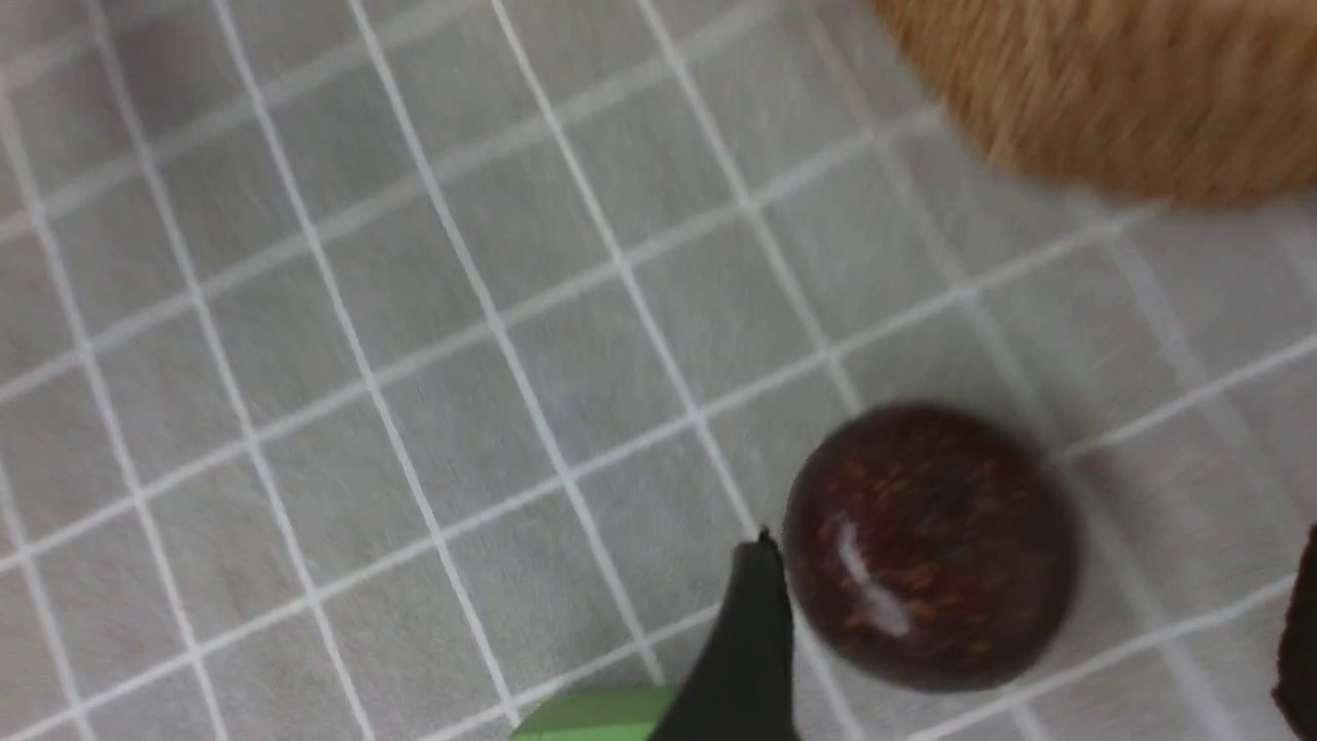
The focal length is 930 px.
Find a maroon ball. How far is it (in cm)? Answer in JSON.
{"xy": [930, 543], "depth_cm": 19.4}
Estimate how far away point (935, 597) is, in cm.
19.3
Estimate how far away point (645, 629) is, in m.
0.25
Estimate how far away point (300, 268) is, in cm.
28.7
